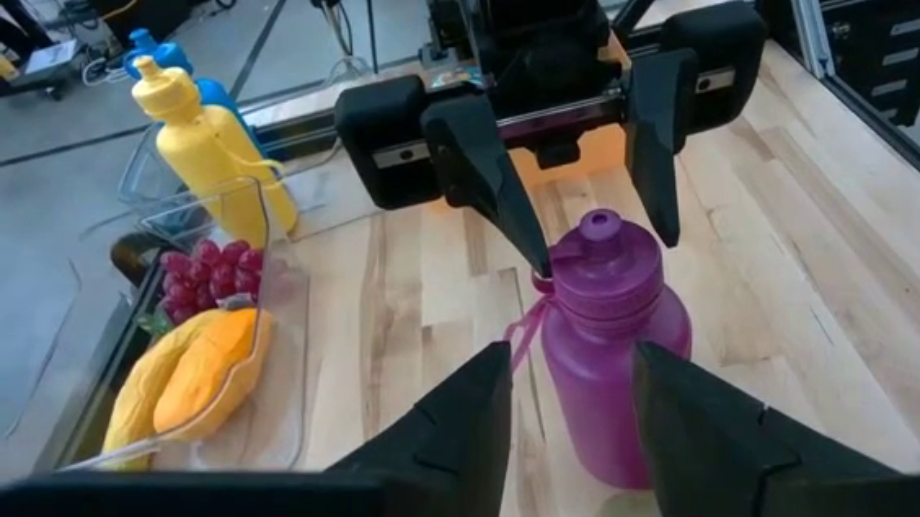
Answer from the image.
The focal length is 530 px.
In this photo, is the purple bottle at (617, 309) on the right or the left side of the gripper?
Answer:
right
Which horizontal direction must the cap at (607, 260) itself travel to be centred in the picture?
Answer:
left
